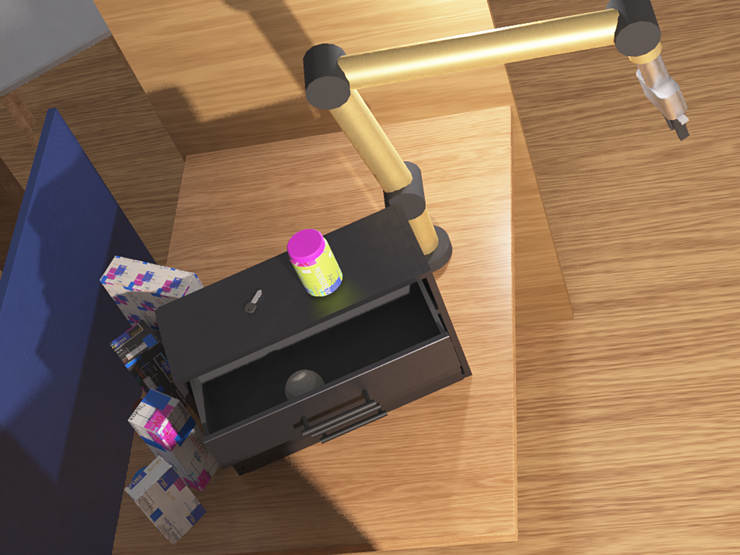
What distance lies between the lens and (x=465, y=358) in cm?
245.4

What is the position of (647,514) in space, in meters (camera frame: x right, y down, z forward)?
(0.634, 0.542, 3.104)

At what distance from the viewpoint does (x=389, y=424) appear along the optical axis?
2480mm

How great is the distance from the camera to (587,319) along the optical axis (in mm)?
3473

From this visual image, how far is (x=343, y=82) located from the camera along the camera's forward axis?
7.458ft

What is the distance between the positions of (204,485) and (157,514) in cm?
14.8

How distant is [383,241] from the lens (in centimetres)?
232.1

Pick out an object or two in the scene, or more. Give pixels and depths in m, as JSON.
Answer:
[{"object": "box", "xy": [147, 360], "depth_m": 2.499}]

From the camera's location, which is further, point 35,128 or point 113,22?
point 35,128

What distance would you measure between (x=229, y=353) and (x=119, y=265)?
0.350 m

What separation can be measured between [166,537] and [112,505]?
625 mm

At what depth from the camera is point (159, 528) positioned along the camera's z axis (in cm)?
241.0

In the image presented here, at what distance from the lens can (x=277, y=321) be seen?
2277 mm

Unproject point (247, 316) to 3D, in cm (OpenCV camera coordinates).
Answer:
(-20.8, 6.7, 230.2)

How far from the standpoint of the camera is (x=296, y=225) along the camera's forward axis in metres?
2.846

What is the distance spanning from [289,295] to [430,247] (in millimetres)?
434

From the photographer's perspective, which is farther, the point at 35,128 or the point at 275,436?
the point at 35,128

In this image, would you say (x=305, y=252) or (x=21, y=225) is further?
(x=21, y=225)
